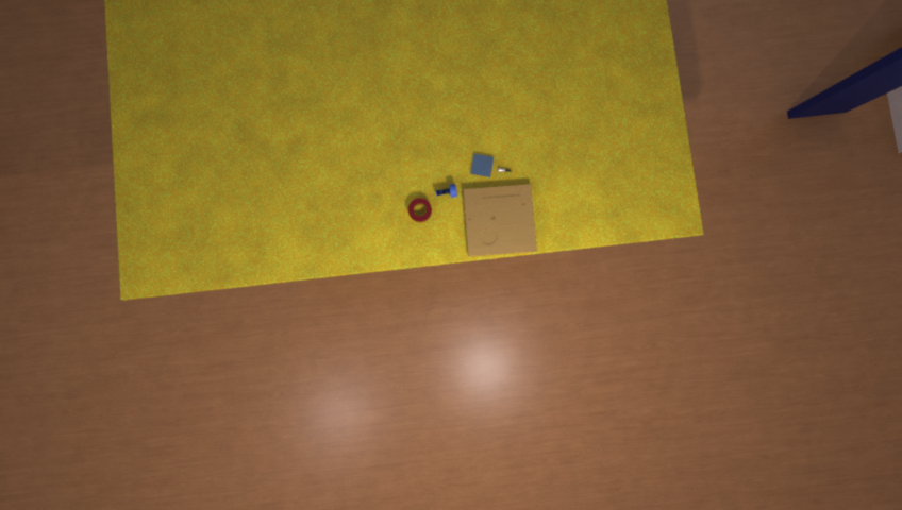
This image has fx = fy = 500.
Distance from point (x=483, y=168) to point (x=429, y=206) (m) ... 0.158m
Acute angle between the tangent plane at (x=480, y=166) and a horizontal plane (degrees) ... 0 degrees
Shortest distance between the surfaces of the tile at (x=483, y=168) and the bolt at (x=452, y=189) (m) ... 0.046m
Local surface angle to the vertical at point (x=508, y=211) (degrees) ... 90 degrees
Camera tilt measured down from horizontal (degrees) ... 85 degrees
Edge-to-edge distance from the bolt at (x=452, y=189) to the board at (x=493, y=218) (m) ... 0.015m
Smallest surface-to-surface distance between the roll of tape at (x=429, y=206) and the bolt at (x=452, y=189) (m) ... 0.023m
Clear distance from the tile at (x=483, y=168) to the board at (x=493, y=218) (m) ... 0.027m
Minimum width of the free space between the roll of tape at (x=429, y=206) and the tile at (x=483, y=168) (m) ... 0.120m
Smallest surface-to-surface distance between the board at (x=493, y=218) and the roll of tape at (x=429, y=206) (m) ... 0.076m
